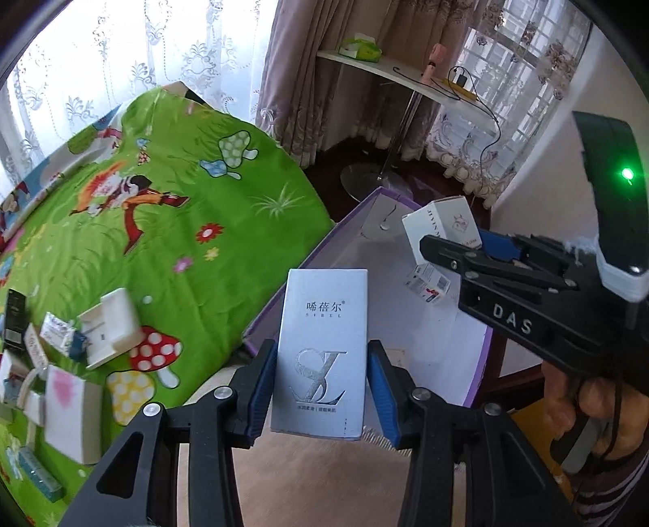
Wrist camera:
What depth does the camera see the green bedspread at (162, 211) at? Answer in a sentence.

The camera is 11.0 inches from the green bedspread at (162, 211).

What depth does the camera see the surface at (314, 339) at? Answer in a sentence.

The camera is 4.4 inches from the surface at (314, 339).

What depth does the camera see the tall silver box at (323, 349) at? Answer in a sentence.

The camera is 4.3 inches from the tall silver box at (323, 349).

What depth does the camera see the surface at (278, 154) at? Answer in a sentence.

The camera is 12.4 inches from the surface at (278, 154).

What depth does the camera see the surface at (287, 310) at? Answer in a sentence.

The camera is 4.8 inches from the surface at (287, 310).

